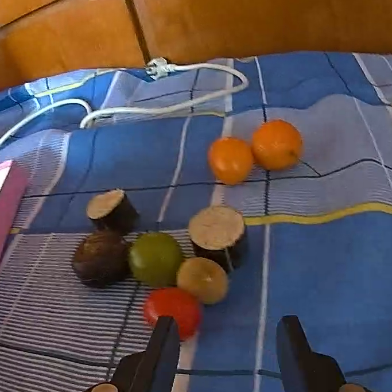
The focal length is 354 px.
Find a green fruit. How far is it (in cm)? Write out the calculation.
Location: (155, 258)
Edges: (129, 260), (184, 260)
Apparent size = 184 − 129 = 55 px
Actual size ≈ 3.2 cm
Distance = focal length × actual size ÷ apparent size = 354 × 3.2 ÷ 55 = 20.6 cm
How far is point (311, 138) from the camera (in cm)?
29.4
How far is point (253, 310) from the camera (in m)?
0.188
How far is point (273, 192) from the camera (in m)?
0.257
